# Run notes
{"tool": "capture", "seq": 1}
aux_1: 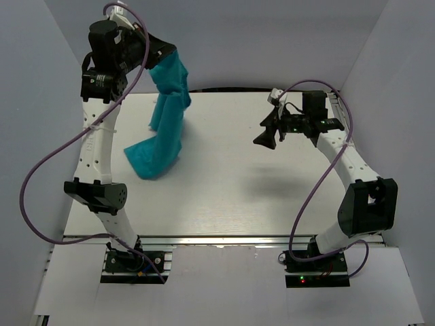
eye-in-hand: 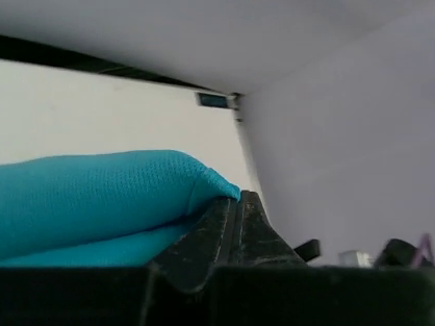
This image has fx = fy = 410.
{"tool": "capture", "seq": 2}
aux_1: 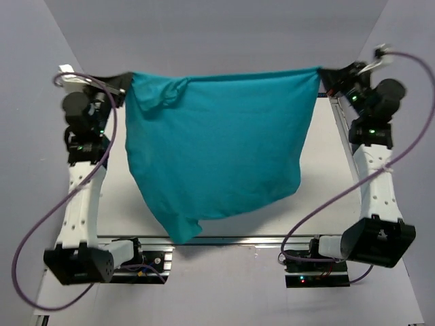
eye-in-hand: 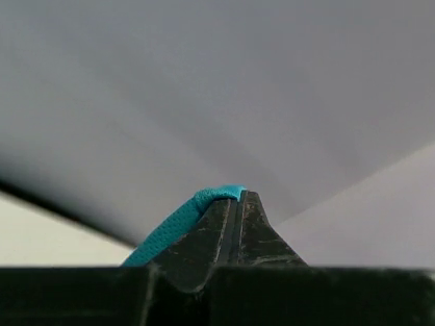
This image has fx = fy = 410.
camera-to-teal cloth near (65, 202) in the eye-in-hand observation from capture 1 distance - 154mm
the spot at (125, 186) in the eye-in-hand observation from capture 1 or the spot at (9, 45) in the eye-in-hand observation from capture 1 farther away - the spot at (9, 45) in the eye-in-hand observation from capture 1
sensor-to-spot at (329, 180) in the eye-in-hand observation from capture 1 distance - 907mm
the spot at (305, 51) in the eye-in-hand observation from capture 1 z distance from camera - 859mm
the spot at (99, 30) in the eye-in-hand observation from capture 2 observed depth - 583mm
